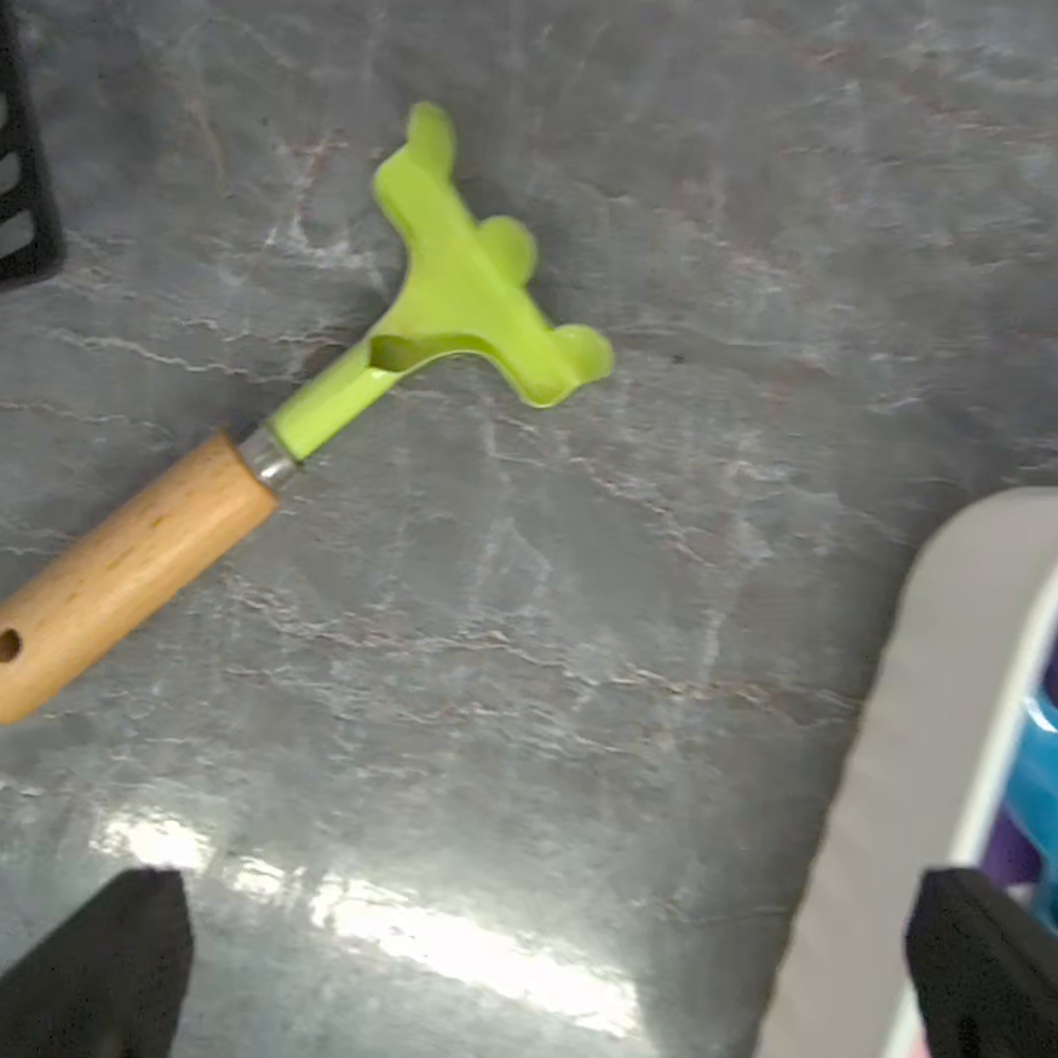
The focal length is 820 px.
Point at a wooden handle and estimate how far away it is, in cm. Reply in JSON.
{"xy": [180, 524], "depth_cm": 18.9}
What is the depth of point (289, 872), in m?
0.22
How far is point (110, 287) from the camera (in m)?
0.20
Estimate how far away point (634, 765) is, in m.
0.23
